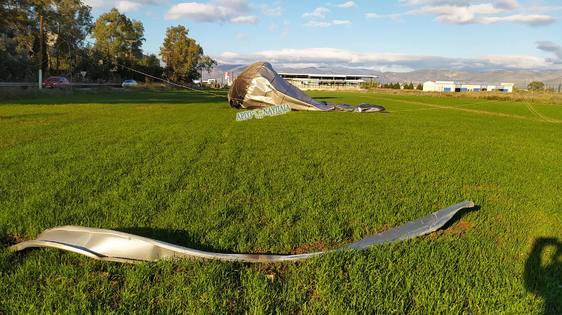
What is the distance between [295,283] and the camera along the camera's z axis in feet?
7.68

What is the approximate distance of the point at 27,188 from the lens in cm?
416

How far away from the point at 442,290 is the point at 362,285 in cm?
56

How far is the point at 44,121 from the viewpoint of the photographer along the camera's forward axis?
36.2 ft

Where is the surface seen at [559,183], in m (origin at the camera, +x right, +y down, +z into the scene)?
(4.25, 0.40, 5.17)

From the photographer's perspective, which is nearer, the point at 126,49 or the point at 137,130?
the point at 137,130

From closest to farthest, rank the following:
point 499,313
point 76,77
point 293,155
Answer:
point 499,313
point 293,155
point 76,77

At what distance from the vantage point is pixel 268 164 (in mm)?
5832

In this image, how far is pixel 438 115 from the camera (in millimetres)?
18656

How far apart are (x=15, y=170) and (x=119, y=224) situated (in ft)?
9.87

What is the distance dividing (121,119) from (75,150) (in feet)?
19.6

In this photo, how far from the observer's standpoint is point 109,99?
77.2 feet

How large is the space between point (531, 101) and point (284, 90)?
32.9 metres

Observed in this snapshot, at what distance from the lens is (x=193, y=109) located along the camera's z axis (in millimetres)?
17594

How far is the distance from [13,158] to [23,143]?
1.86 metres

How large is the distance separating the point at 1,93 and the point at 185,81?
53075 millimetres

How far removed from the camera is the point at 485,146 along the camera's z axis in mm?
8477

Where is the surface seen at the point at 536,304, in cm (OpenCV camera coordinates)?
(167, 96, 221)

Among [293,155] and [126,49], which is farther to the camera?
[126,49]

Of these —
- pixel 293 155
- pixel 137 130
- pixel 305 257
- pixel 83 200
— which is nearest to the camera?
pixel 305 257

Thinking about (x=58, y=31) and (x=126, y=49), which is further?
(x=126, y=49)

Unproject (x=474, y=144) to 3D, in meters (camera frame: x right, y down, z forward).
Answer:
(5.09, -0.35, 8.91)

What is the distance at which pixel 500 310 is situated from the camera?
2.14 metres
